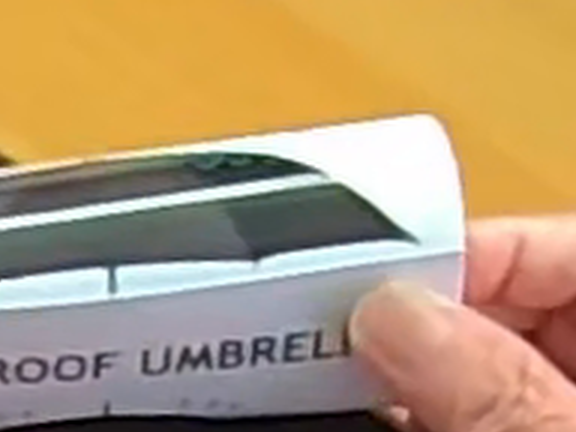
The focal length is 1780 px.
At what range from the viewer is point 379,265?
29.3cm

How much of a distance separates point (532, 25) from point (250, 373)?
0.133 metres

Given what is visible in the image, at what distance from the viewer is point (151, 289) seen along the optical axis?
286 mm

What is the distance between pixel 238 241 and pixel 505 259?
0.150 ft

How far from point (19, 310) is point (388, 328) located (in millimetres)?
60

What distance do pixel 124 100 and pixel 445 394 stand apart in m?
0.107

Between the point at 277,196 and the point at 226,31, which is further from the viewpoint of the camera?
the point at 226,31

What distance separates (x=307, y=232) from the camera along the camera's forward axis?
29.1 centimetres

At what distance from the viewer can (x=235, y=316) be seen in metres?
0.292

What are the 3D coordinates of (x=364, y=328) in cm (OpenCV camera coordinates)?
(1.2, 1.8, 29.2)

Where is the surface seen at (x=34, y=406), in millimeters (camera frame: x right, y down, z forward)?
(-42, 32, 293)

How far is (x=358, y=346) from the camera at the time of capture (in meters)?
0.294

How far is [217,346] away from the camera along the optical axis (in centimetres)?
29.5

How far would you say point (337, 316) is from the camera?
11.61 inches

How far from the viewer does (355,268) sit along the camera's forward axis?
29.2cm

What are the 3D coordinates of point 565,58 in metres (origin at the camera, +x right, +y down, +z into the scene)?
(0.060, -0.034, 0.398)

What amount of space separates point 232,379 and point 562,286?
5.7cm

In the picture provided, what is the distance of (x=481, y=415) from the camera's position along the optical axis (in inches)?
11.44

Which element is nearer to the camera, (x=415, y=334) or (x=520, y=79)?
(x=415, y=334)

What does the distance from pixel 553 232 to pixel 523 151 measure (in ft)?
0.292
